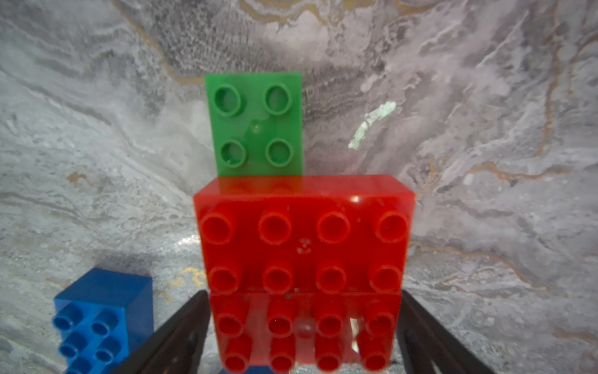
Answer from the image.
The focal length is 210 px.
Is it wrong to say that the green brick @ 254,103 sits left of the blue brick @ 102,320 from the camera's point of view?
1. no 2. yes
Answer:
2
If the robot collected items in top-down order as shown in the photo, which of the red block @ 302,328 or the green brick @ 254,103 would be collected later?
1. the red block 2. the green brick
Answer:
1
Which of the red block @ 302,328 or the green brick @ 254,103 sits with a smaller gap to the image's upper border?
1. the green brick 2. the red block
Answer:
1
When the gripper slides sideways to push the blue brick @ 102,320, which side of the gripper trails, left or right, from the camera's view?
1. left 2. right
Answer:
2
